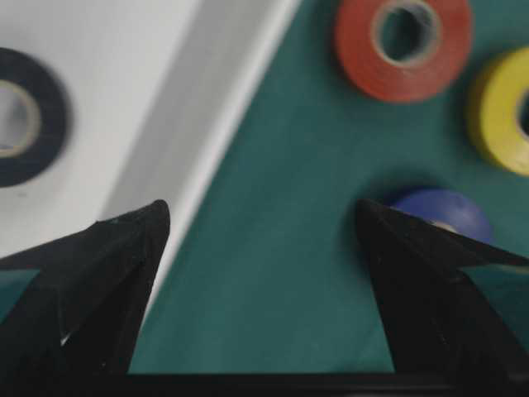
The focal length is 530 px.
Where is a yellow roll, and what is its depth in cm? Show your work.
Position in the image: (500, 90)
Edges: (498, 57), (498, 165)
Size in pixels = 165 - 57 = 108 px
Physical size ~ 6.1 cm
Depth = focal length * physical size / size in pixels = 530 * 6.1 / 108 = 29.9 cm
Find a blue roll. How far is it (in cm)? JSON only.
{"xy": [445, 208], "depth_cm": 29.9}
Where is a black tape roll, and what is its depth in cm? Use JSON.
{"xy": [22, 74], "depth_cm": 24.7}
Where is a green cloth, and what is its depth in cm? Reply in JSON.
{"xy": [267, 293], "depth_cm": 31.3}
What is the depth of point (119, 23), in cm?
27.0
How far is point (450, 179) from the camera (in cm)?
31.6
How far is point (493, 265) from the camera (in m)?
0.102
